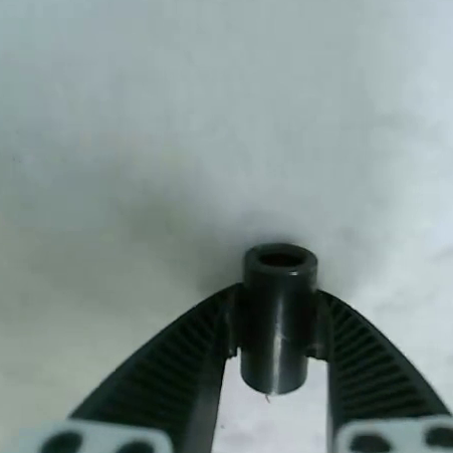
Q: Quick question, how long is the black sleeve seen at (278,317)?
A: I'd say 42mm.
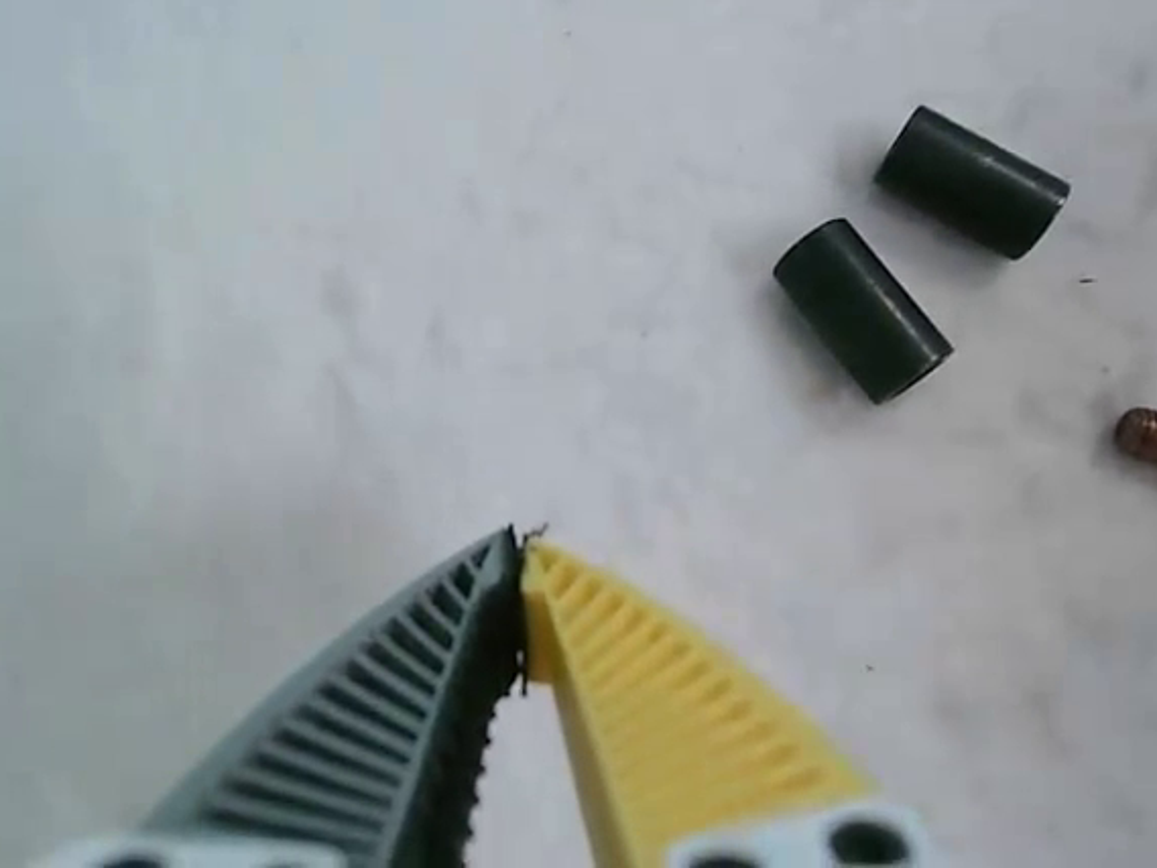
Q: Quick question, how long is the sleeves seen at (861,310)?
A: I'd say 36mm.
